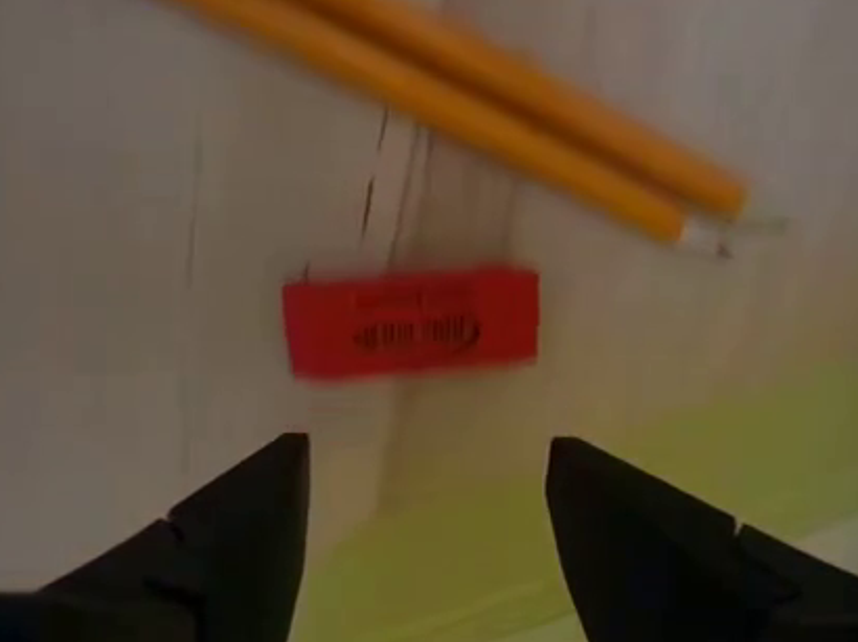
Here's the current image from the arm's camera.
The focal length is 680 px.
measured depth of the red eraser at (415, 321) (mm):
140
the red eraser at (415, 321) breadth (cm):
2.2
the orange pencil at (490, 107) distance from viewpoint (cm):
13.2
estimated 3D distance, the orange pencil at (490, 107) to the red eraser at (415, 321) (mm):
44
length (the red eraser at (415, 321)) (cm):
5.3
